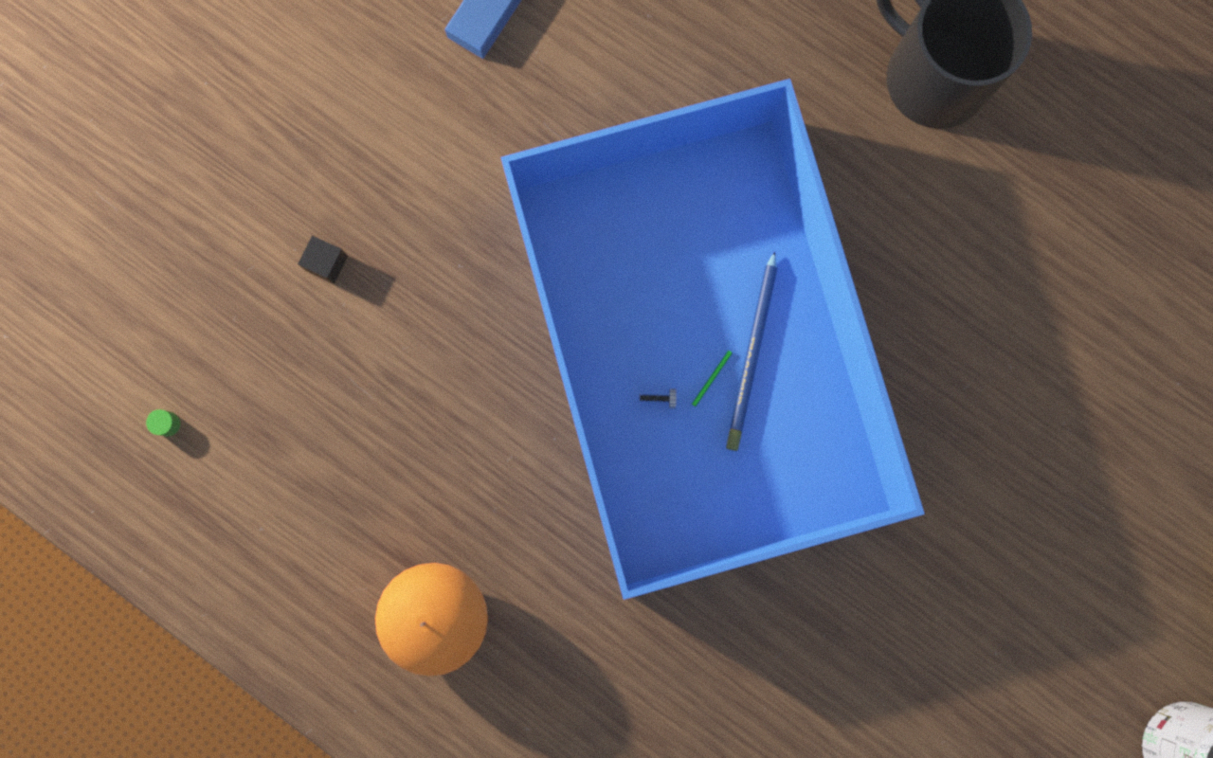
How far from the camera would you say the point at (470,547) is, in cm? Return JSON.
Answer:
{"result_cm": 83.6}
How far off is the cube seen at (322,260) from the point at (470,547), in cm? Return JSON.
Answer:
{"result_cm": 22.6}
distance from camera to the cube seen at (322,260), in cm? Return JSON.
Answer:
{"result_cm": 83.6}
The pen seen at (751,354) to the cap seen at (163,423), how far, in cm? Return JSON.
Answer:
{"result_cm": 41.3}
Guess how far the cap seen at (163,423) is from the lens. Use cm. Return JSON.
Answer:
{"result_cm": 82.9}
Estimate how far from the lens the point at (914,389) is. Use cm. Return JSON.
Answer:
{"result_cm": 84.8}
